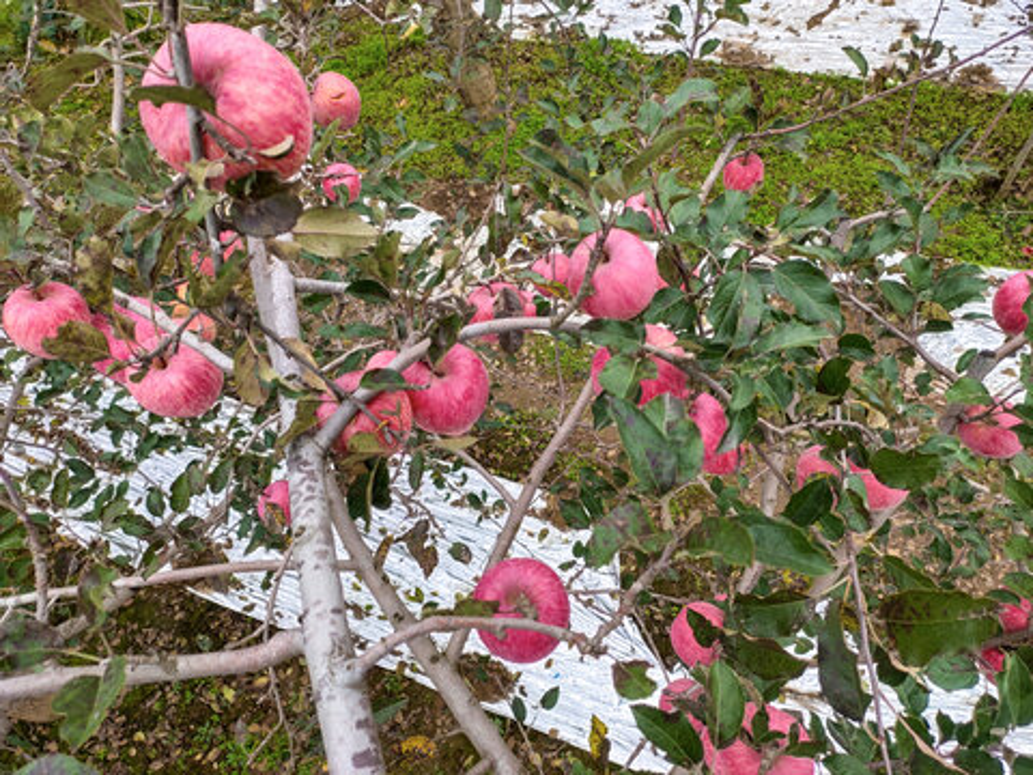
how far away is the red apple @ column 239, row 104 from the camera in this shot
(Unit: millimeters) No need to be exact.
408 mm
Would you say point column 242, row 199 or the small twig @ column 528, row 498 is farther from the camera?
the small twig @ column 528, row 498
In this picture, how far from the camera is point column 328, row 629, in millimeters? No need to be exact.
489 mm
